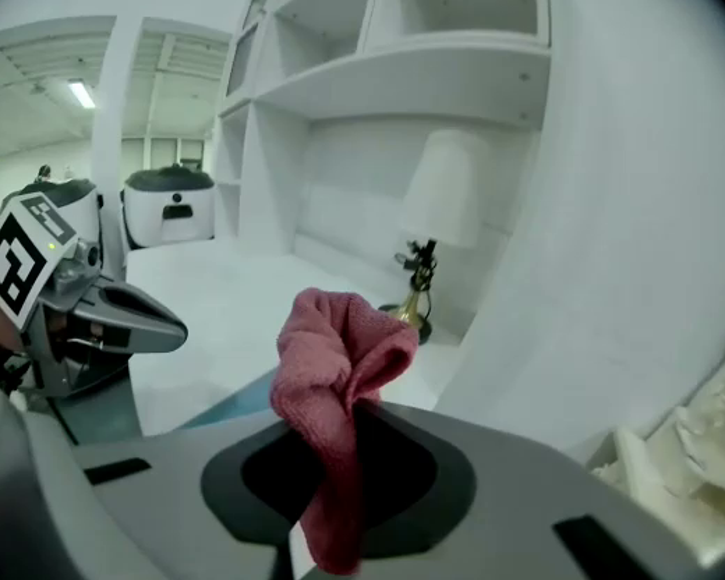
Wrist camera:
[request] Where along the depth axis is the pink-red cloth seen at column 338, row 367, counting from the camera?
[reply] 8.9 centimetres
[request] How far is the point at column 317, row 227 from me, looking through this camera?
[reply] 75.6 centimetres
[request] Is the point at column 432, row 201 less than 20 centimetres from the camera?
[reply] No
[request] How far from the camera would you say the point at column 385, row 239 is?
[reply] 60.9 centimetres
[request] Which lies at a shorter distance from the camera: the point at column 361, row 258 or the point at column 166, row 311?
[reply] The point at column 166, row 311
